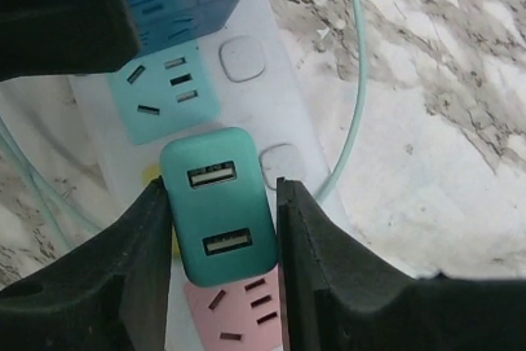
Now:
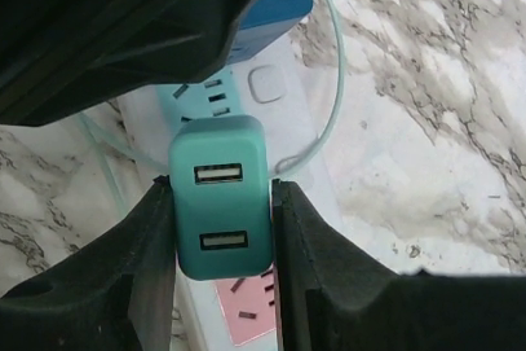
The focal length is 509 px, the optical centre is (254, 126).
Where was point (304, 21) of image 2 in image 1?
[339, 26]
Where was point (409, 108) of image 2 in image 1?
[465, 130]
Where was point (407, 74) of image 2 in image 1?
[465, 89]
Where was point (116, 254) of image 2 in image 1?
on the gripper
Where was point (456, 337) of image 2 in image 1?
on the gripper
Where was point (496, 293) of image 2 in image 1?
on the gripper
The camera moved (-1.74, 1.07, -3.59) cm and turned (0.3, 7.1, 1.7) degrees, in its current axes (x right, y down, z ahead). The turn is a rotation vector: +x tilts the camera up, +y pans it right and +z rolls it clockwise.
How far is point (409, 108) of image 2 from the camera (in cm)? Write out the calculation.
In image 1: (465, 130)
Lens distortion: small
Corrected for the turn = (465, 130) rotated by (-0.3, -7.1, -1.7) degrees = (394, 127)
Parallax in y = 127 - 108 = 19 px
Pixels from centre = 127 - 126 = 1 px
Depth = (focal length * move down - pixels from centre * move ahead) / parallax = (509 * 1.07 - 1 * (-3.59)) / 19 = (544.63 - (-3.59)) / 19 = 548.22 / 19 = 28.9 cm
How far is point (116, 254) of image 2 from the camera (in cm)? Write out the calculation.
In image 1: it moves with the camera, so can't triangulate
Depth: about 9.2 cm
